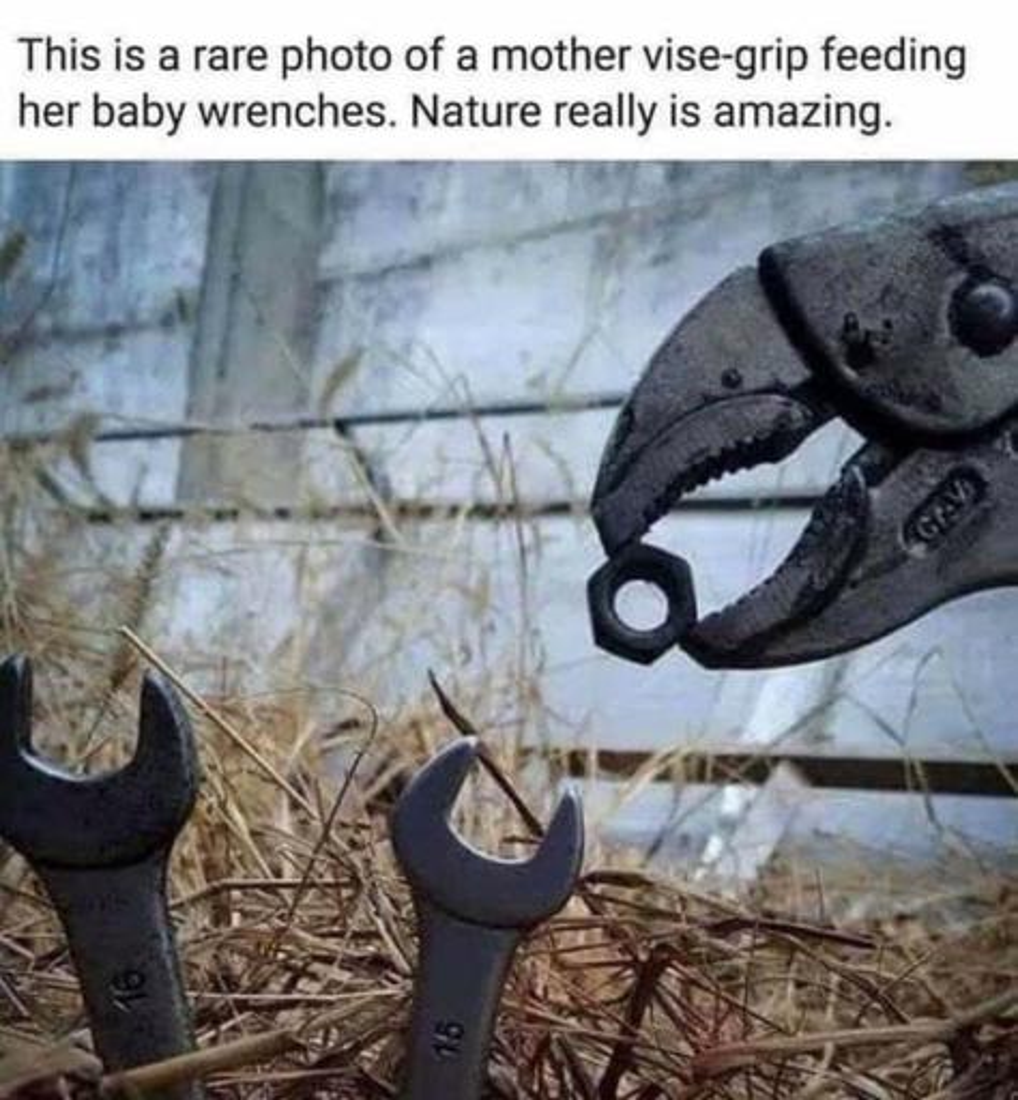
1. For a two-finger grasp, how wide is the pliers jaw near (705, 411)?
Around 1.0 inches
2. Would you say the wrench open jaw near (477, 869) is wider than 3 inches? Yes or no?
No
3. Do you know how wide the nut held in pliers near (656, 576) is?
Around 0.7 inches
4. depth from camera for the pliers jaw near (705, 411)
Around 20.3 inches
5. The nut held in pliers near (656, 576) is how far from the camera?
Around 20.5 inches
